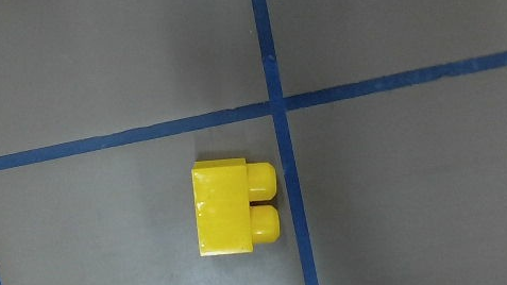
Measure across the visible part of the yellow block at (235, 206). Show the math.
Physical size ≈ 6.8 cm
Endpoints: (232, 158), (239, 252)
Apparent size = √((239 - 232)² + (252 - 158)²) = 94 px
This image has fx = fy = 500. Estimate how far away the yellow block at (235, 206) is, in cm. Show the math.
Depth = focal length · physical size / apparent size = 500 · 6.8 / 94 = 36.2 cm
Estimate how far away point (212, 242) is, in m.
0.36
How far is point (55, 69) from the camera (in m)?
0.36
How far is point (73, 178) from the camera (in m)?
0.38
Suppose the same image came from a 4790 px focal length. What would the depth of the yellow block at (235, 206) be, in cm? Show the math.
Depth = focal length · physical size / apparent size = 4790 · 6.8 / 94 = 346.5 cm
